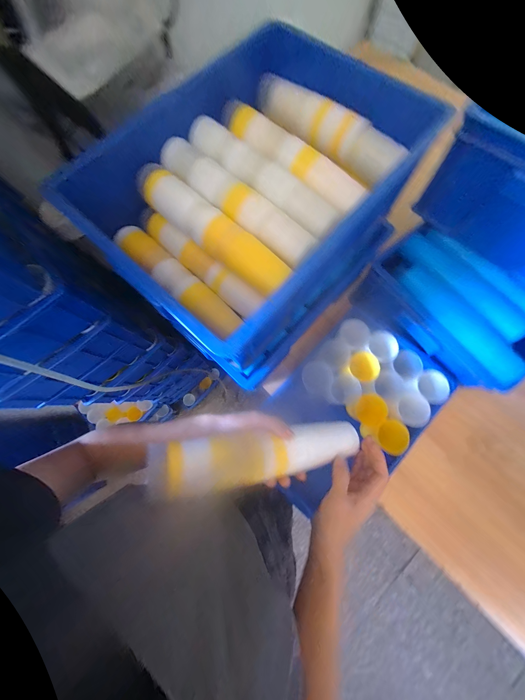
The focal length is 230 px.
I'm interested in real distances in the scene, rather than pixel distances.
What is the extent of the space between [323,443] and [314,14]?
5.527 ft

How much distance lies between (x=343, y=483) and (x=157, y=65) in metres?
0.93

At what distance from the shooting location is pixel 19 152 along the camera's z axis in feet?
1.66

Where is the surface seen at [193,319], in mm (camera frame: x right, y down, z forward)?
(-118, -52, 391)

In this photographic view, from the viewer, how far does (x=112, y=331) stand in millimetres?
469

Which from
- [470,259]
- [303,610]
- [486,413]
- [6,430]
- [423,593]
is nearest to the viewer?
[303,610]

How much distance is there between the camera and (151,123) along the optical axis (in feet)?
1.14

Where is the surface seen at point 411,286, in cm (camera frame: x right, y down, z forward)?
(32.0, -13.7, 49.1)

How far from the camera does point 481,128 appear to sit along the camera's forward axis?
1.171 ft

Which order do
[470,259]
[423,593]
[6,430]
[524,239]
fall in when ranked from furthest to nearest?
[423,593] → [6,430] → [470,259] → [524,239]

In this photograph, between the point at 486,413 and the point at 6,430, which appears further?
the point at 6,430

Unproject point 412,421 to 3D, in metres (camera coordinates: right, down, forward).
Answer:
(0.308, 0.147, 0.470)

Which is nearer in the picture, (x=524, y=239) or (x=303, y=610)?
(x=303, y=610)

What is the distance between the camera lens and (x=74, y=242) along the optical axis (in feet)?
1.81

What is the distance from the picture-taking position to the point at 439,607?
1.07 m

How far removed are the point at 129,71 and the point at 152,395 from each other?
33.62 inches

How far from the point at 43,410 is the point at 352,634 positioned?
68.82 inches

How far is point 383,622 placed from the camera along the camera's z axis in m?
1.07

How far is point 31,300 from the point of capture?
32.4cm

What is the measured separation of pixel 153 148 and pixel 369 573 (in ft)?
5.62

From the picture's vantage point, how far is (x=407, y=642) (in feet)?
3.44

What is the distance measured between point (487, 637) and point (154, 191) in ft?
6.69

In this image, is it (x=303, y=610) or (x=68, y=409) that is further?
(x=68, y=409)
